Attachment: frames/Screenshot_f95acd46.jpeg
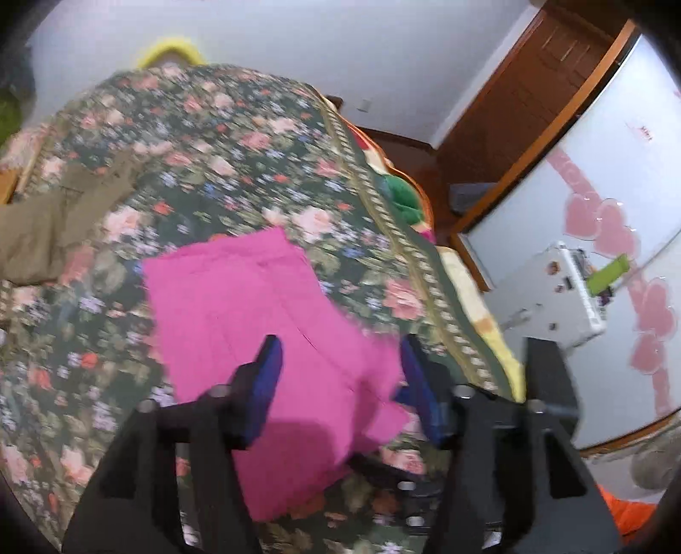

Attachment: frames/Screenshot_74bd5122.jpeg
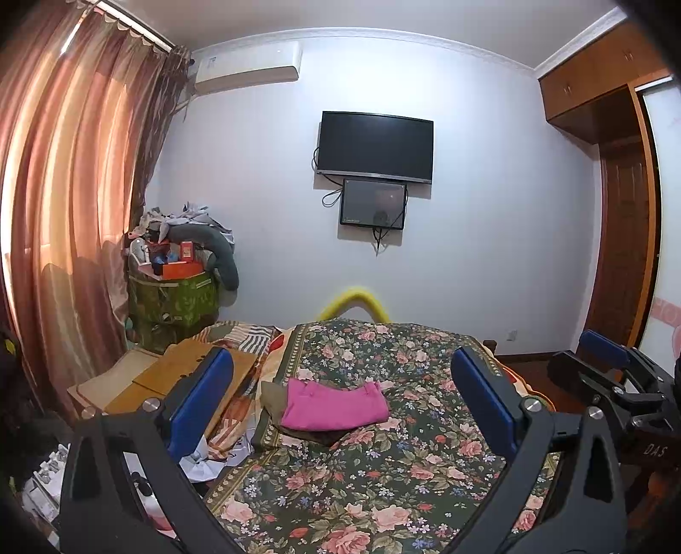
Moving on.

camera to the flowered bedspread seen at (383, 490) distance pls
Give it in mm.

316

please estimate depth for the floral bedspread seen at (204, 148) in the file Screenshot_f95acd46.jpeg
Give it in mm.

357

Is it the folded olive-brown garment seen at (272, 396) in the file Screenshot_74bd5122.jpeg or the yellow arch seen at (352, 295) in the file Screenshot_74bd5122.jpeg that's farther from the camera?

yellow arch

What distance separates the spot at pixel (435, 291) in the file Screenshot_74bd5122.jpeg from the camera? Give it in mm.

1725

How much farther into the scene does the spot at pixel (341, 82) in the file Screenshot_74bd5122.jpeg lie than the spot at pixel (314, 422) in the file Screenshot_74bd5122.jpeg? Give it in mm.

939

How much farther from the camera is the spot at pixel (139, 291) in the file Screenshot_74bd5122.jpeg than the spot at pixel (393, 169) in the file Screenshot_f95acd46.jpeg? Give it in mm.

875

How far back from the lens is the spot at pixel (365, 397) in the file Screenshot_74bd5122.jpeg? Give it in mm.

618

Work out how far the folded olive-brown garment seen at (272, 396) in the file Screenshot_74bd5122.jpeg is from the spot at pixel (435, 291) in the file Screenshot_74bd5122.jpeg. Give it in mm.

1403

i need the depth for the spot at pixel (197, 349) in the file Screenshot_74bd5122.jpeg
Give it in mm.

875

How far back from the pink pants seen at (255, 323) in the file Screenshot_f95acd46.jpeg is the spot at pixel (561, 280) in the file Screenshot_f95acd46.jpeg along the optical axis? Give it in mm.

440

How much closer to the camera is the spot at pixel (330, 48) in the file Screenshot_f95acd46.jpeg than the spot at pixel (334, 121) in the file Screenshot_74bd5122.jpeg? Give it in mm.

419

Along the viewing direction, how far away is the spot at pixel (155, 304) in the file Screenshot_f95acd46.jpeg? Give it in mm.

196

